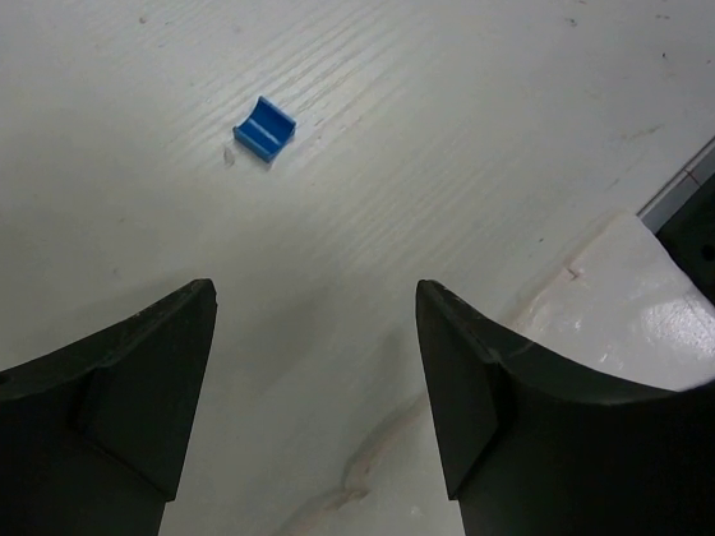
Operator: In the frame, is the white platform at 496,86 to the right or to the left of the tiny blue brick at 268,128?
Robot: right
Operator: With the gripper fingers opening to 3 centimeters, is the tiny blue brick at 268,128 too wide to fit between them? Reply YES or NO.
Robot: NO
